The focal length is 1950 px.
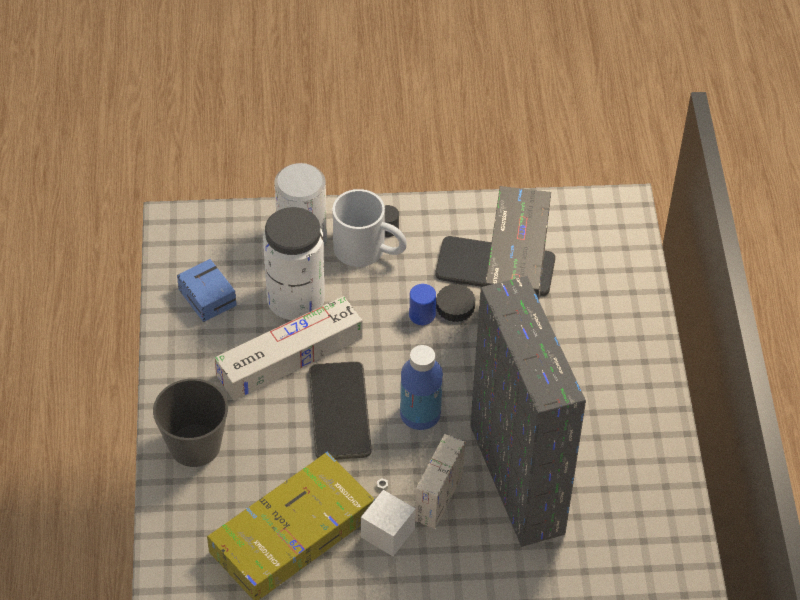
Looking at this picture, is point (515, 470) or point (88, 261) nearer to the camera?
point (515, 470)

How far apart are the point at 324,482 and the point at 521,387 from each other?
0.318 m

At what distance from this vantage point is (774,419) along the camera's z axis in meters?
2.242

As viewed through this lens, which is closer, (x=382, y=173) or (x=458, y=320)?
(x=458, y=320)

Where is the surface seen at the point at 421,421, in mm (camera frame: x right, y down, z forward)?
(27, 150, 2411)

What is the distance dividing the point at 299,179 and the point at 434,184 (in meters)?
0.984

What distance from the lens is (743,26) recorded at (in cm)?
374.1

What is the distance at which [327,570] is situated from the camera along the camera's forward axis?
2.301m

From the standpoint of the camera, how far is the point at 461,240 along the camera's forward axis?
2.606 meters

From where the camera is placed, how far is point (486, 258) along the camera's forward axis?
258.7cm

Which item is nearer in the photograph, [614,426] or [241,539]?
[241,539]

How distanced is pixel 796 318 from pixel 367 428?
1.146m

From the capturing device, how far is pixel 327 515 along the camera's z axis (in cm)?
230.4

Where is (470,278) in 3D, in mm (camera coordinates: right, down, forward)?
(93, -28, 2566)

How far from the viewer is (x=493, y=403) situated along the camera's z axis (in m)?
2.284

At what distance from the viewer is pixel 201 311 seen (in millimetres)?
2509

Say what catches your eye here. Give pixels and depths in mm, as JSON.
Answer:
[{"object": "jar", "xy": [294, 262], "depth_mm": 2429}, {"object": "mug", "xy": [362, 229], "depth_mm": 2526}]

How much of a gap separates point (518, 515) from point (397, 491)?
161 mm
